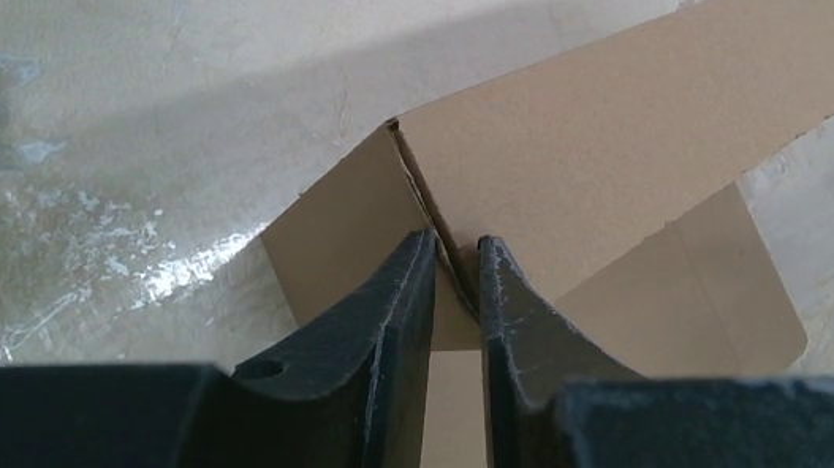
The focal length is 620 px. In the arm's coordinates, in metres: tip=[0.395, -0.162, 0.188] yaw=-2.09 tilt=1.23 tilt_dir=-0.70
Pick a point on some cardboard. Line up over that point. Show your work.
Cardboard: pixel (600, 155)
Spot straight below the gripper: (455, 245)
Error right in the image ~ 0.044 m
Error up in the image ~ 0.028 m
Image right, in the arm's axes = (cos(yaw), sin(yaw)) = (cos(-2.09), sin(-2.09)) = (-0.496, -0.868)
Image up, in the arm's axes = (-sin(yaw), cos(yaw)) = (0.868, -0.496)
Move = error right * image right + error up * image up = 0.044 * (-0.496, -0.868) + 0.028 * (0.868, -0.496) = (0.002, -0.052) m
Target = tip + move = (0.395, -0.162) + (0.002, -0.052) = (0.397, -0.214) m
Distance to move = sqrt(0.002**2 + (-0.052)**2) = 0.052 m
Lined up before the move (within 0.02 m)? 0.052 >= 0.02, so no
